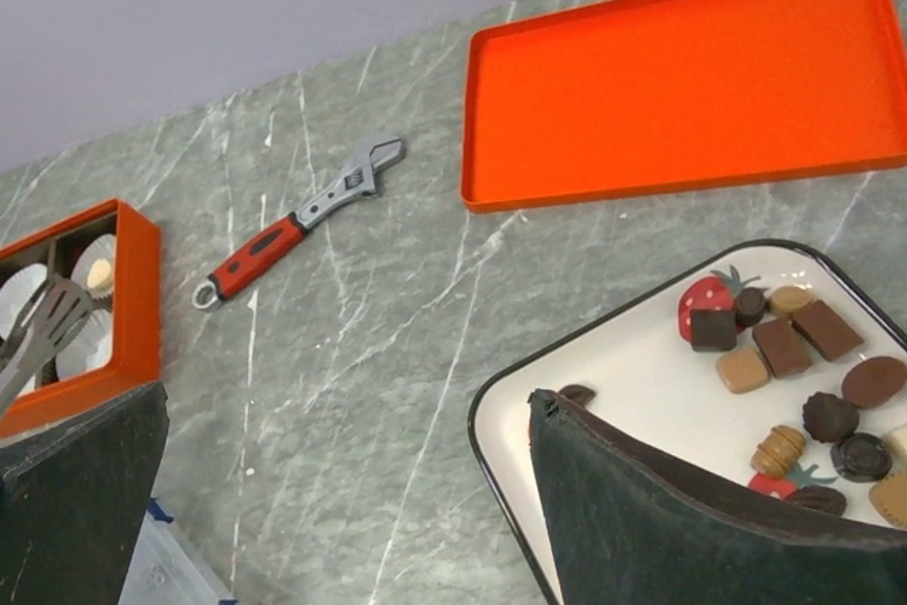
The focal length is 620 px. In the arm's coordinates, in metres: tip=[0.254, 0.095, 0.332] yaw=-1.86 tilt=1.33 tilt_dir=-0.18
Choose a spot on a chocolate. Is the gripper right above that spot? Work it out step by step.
Chocolate: pixel (780, 347)
Going straight down, the gripper lands at: (551, 538)
Gap right in the image ~ 0.158 m
Gap up in the image ~ 0.107 m
Image right, in the arm's axes = (cos(yaw), sin(yaw)) = (cos(-1.86), sin(-1.86)) = (-0.285, -0.958)
Image up, in the arm's axes = (-sin(yaw), cos(yaw)) = (0.958, -0.285)
Move = gap right * image right + gap up * image up = 0.158 * (-0.285, -0.958) + 0.107 * (0.958, -0.285) = (0.057, -0.182) m
Goal = tip + move = (0.254, 0.095) + (0.057, -0.182) = (0.311, -0.087) m
Distance to move = sqrt(0.057**2 + (-0.182)**2) = 0.191 m
Lined up (within 0.02 m)? 0.191 >= 0.02, so no
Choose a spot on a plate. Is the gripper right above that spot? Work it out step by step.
Plate: pixel (621, 383)
Going straight down, the gripper lands at: (551, 538)
Gap right in the image ~ 0.061 m
Gap up in the image ~ 0.101 m
Image right, in the arm's axes = (cos(yaw), sin(yaw)) = (cos(-1.86), sin(-1.86)) = (-0.285, -0.958)
Image up, in the arm's axes = (-sin(yaw), cos(yaw)) = (0.958, -0.285)
Move = gap right * image right + gap up * image up = 0.061 * (-0.285, -0.958) + 0.101 * (0.958, -0.285) = (0.079, -0.087) m
Goal = tip + move = (0.254, 0.095) + (0.079, -0.087) = (0.333, 0.008) m
Distance to move = sqrt(0.079**2 + (-0.087)**2) = 0.118 m
Lined up (within 0.02 m)? 0.118 >= 0.02, so no
